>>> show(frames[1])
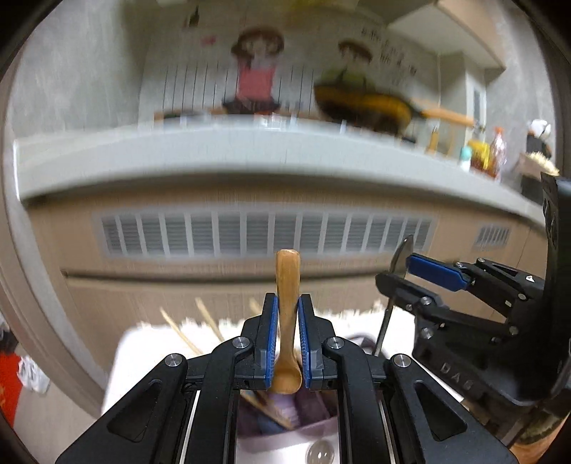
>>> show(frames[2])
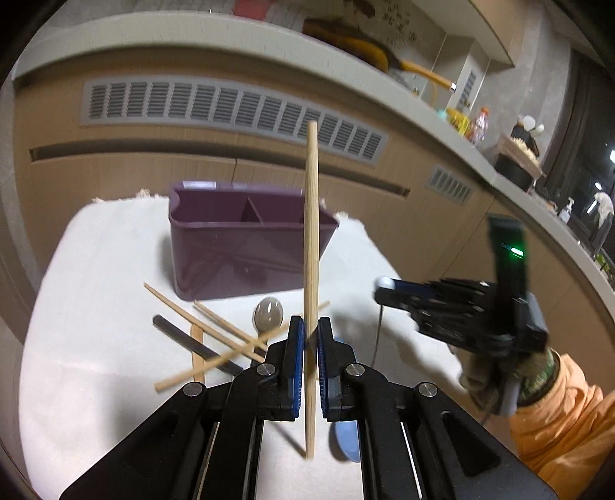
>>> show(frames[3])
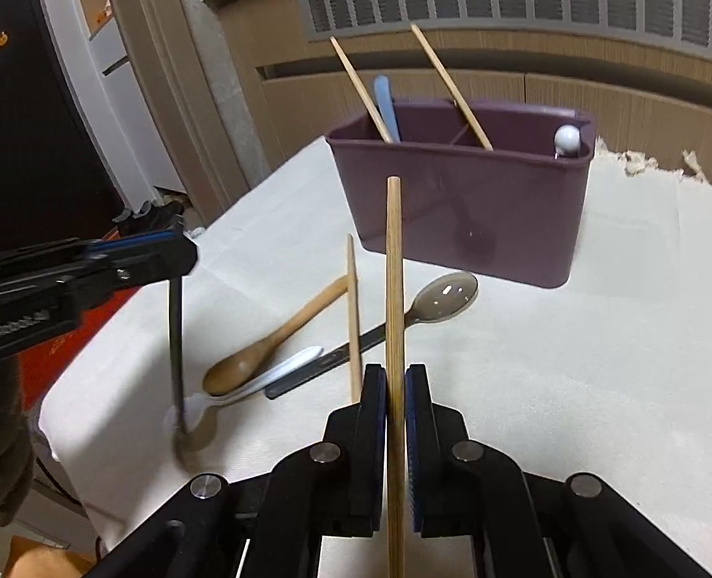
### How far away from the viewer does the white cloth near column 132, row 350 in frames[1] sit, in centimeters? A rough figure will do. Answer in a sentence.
From the lens, the white cloth near column 132, row 350 in frames[1] is about 27 cm away.

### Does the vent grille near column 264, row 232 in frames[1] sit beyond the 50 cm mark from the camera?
nope

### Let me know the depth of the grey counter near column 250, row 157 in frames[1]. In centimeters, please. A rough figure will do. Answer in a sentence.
The camera is separated from the grey counter near column 250, row 157 in frames[1] by 23 cm.

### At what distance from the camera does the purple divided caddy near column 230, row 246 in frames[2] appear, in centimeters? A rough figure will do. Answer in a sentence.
The z-distance from the camera to the purple divided caddy near column 230, row 246 in frames[2] is 22 cm.

